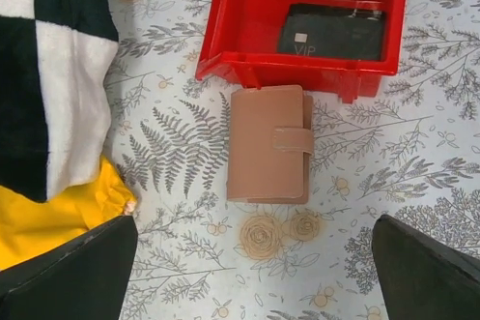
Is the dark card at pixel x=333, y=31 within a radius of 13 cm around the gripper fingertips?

No

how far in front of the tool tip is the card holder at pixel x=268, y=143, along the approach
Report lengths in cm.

18.0

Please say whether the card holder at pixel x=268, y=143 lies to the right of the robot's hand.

Yes

